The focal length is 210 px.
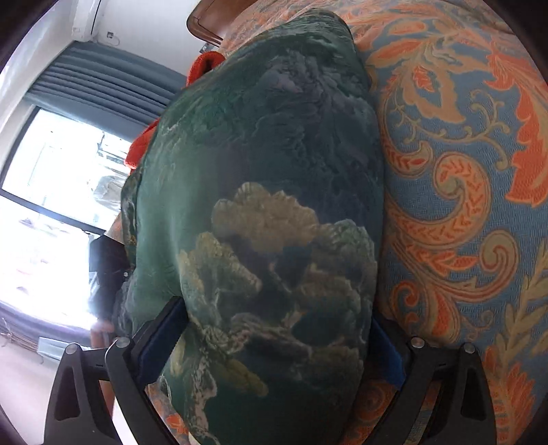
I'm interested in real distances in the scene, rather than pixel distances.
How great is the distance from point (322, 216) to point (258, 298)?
0.036 m

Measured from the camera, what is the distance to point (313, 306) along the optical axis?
0.069m

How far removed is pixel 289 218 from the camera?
0.072 m

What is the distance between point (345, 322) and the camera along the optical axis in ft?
0.228

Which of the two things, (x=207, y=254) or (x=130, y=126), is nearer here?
(x=207, y=254)

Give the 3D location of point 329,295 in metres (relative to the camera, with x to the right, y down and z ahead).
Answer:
(0.021, 0.020, 0.070)

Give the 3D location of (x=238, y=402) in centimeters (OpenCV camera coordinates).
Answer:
(-1.2, 6.4, 6.3)

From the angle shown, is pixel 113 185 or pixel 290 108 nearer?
pixel 290 108

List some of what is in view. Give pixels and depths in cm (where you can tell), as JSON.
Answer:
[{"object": "garment", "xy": [274, 212], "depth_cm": 7.3}, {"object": "red blanket", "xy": [140, 151]}]

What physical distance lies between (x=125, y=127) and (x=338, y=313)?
2.093 meters

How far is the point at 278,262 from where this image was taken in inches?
2.83

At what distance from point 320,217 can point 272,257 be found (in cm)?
2.2

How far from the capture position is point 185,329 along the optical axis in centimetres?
8.8

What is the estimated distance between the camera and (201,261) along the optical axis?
8.0cm

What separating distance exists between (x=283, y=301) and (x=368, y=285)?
1.32 inches

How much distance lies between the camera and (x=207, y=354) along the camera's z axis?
7.4cm

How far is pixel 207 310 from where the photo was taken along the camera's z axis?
7.6 centimetres

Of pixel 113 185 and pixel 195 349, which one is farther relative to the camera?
pixel 113 185
